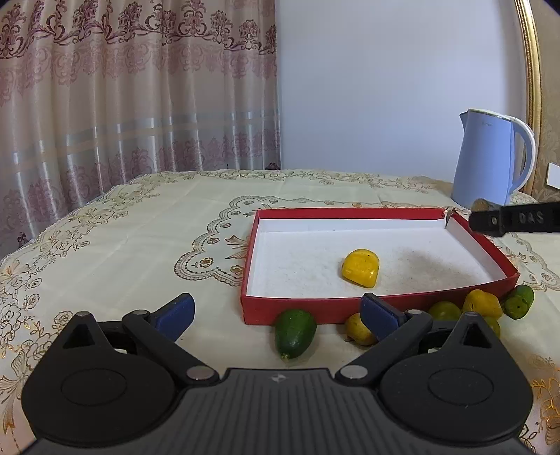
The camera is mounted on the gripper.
(1) The embroidered tablecloth at [140, 238] is how far from the camera? Roughly is fine. Write numbers in words.
Solution: Thirty-seven centimetres.
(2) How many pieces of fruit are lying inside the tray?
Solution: There is one piece of fruit inside the tray.
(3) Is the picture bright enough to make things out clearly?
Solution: Yes, the scene is brightly and evenly lit, so things are easy to make out.
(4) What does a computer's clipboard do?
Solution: It temporarily holds copied or cut content so that it can be pasted somewhere else.
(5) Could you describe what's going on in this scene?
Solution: A table covered with a patterned cloth holds a white tray with a red rim, and several green and yellowish fruits lie in and around it. A blue pitcher stands behind the tray on the right, and patterned curtains hang in the background. Black gripper parts reach in from the bottom of the view.
